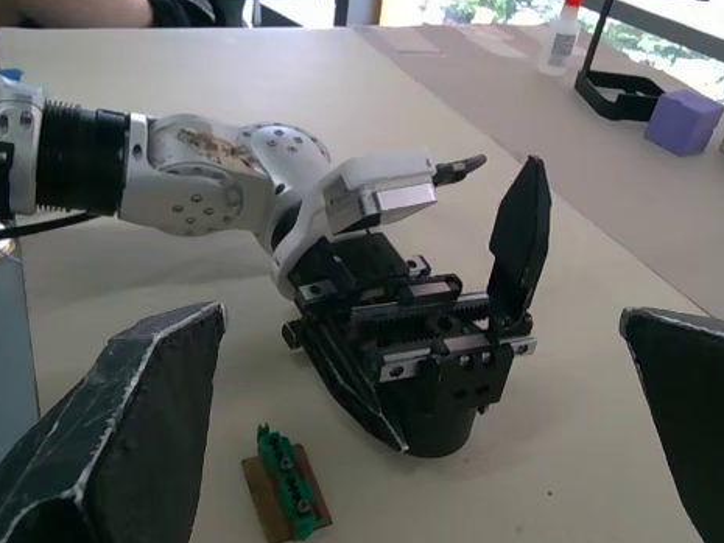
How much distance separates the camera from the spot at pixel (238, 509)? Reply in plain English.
It's 254 mm away.
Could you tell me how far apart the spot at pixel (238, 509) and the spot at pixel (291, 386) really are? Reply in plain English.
Close to 68 mm.
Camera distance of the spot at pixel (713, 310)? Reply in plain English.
I'd say 400 mm.
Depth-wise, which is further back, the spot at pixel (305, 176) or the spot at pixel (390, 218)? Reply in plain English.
The spot at pixel (305, 176) is the more distant one.
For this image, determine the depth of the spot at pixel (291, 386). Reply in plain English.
It's roughly 307 mm from the lens.
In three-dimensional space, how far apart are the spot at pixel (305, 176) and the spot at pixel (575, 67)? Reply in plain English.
Straight line: 577 mm.
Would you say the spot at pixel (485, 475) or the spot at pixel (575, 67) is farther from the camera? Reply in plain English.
I think the spot at pixel (575, 67).
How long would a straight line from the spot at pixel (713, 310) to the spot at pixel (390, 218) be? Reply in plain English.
About 265 mm.
